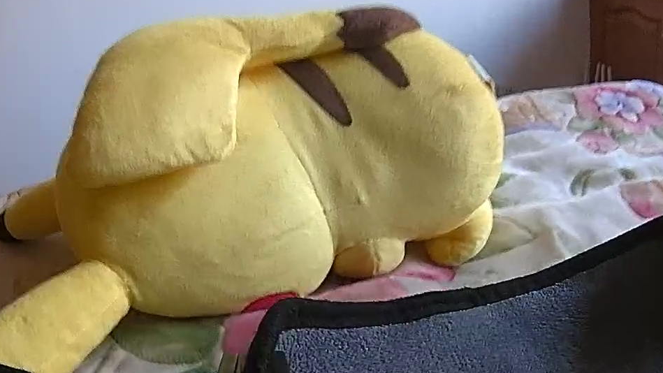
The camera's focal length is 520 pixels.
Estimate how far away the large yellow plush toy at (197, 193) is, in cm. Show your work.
Physical size ≈ 21.7 cm
Opposite edges: (143, 28), (237, 311)
Apparent size = √((237 − 143)² + (311 − 28)²) = 298 px
Distance from the camera = focal length × physical size ÷ apparent size = 520 × 21.7 ÷ 298 = 37.9 cm
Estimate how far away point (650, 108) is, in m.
0.647
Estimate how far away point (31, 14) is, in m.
1.152
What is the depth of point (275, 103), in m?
0.377
